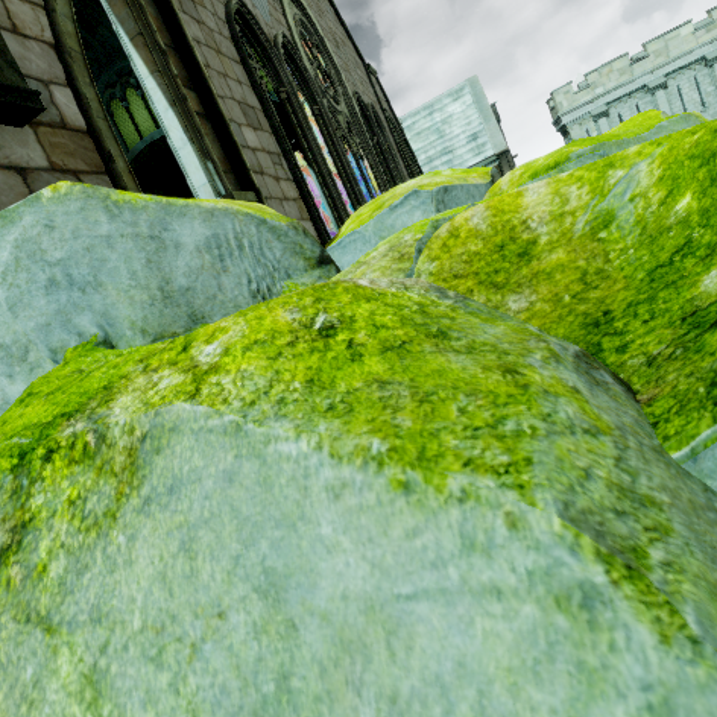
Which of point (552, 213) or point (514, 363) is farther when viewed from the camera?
point (552, 213)

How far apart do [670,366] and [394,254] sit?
1590 mm

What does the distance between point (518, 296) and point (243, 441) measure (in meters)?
1.16

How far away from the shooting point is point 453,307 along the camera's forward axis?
3.80 ft

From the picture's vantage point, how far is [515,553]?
0.64 m

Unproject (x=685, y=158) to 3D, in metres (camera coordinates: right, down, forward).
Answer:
(0.98, -0.60, 1.48)

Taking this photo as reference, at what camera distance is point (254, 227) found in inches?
108

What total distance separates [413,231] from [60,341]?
1890 mm

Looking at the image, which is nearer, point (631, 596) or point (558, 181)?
point (631, 596)

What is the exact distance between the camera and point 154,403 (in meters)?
1.00

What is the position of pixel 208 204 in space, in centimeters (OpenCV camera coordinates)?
(-85, -88, 272)

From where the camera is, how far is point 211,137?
7.29 metres

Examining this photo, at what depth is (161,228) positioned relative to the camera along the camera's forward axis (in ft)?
8.47

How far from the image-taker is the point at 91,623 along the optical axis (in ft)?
2.77

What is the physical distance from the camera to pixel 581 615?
0.59 meters

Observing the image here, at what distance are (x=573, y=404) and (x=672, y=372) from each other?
312mm

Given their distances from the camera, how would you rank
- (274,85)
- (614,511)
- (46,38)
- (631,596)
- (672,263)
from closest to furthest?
(631,596) → (614,511) → (672,263) → (46,38) → (274,85)

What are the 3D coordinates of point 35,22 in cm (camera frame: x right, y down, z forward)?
(-291, -303, 425)

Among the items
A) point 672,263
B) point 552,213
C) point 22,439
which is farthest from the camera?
point 552,213

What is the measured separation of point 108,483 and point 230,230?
6.61 ft

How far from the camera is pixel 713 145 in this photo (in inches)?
55.7

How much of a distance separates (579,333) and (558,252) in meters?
0.43

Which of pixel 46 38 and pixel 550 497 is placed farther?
pixel 46 38
